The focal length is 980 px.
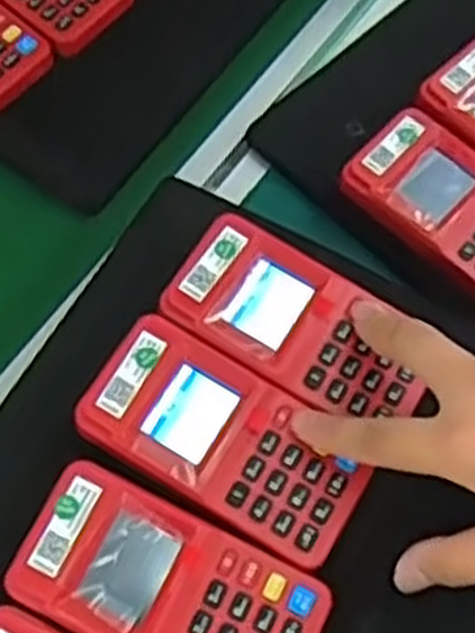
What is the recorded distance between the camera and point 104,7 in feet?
1.837

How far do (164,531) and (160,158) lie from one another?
0.287 metres

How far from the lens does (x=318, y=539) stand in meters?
0.409

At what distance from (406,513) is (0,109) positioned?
0.994ft

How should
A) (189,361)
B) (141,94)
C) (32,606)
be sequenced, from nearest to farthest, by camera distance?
(32,606)
(189,361)
(141,94)

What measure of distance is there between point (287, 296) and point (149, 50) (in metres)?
0.213

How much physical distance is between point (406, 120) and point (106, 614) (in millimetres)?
291

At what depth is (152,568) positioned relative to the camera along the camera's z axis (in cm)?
39.7

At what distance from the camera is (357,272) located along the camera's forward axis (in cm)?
46.4

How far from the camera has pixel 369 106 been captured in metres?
0.566

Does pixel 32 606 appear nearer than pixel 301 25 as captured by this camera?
Yes

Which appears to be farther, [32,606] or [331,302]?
[331,302]

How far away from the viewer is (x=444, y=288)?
1.642 feet

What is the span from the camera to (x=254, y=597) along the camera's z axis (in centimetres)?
39.8

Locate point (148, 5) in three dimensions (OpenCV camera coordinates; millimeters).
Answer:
(-53, -185, 579)

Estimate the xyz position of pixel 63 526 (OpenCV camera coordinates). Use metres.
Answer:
(-0.070, 0.085, 0.397)

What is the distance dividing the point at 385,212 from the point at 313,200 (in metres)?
0.048

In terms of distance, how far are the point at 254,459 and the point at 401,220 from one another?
159mm

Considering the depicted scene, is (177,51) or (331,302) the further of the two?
(177,51)

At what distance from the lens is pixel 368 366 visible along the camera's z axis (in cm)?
43.6

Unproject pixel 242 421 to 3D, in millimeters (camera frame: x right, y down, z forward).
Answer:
(2, 45, 423)

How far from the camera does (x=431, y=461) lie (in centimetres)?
36.8

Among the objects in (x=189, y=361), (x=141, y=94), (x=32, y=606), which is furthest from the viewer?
(x=141, y=94)
